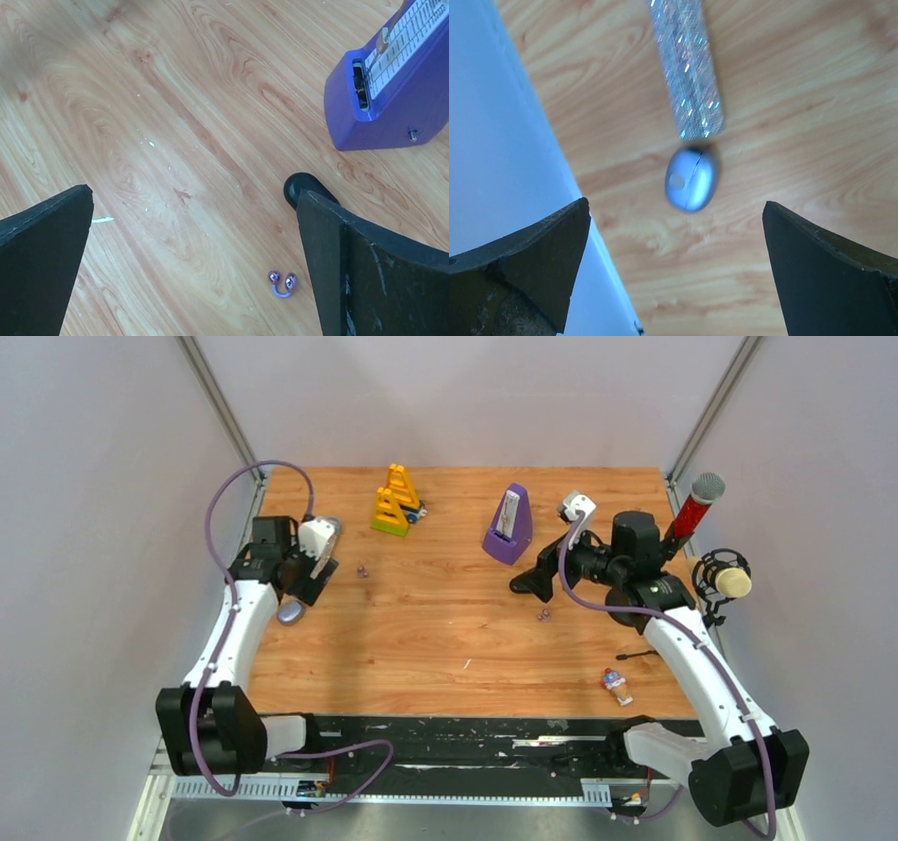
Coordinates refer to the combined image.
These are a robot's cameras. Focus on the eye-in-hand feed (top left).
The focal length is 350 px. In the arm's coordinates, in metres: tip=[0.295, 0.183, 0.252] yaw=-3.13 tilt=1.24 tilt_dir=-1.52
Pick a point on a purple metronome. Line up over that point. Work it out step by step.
Purple metronome: at (420, 59)
Spot straight below the gripper: (227, 249)
Error right in the image ≈ 0.154 m
Error up in the image ≈ 0.121 m
Image right, in the arm's axes = (cos(yaw), sin(yaw)) = (cos(-3.13), sin(-3.13)) = (-1.000, -0.012)
Image up, in the arm's axes = (-sin(yaw), cos(yaw)) = (0.012, -1.000)
Move = error right · image right + error up · image up = 0.154 · (-1.000, -0.012) + 0.121 · (0.012, -1.000) = (-0.153, -0.123) m
Target = tip + move = (0.295, 0.183) + (-0.153, -0.123) = (0.142, 0.060) m
Length of the move = √((-0.153)² + (-0.123)²) = 0.196 m
Lined up before the move (within 0.02 m)? 0.196 ≥ 0.02, so no
